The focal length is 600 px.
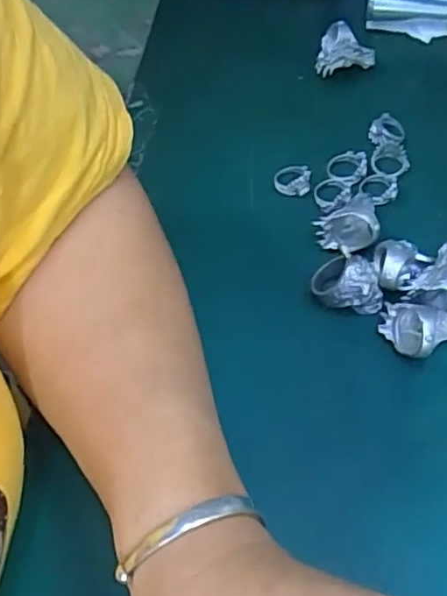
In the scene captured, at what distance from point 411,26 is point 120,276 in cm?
30.6

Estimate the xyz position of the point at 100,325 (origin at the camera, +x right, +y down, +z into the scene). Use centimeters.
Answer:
(-4.6, 1.1, 23.5)

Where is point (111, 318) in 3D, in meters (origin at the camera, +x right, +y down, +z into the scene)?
(-0.043, 0.008, 0.238)

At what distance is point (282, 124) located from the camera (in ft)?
1.265

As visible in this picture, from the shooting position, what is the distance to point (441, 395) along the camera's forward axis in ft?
0.915

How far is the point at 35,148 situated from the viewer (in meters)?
0.215

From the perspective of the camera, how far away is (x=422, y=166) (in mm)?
357

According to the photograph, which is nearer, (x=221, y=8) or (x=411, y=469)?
(x=411, y=469)

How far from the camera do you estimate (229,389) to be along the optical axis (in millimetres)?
288

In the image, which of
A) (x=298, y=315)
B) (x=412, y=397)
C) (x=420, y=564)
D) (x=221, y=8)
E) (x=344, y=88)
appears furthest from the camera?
(x=221, y=8)

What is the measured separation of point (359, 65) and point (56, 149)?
0.254 meters

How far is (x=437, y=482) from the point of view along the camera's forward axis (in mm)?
257

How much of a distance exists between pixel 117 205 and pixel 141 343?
0.219 feet

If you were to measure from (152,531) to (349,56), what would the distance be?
0.322 metres

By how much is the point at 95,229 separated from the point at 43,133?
49mm

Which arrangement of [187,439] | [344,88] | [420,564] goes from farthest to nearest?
[344,88] > [420,564] > [187,439]

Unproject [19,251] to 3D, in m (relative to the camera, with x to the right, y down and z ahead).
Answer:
(-0.074, -0.017, 0.231)

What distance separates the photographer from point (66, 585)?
0.839ft

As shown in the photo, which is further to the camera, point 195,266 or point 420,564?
point 195,266

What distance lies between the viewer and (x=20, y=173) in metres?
0.213

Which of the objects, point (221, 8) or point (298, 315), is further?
point (221, 8)

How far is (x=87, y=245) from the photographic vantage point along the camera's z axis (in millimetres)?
251

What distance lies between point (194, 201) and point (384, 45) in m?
0.195
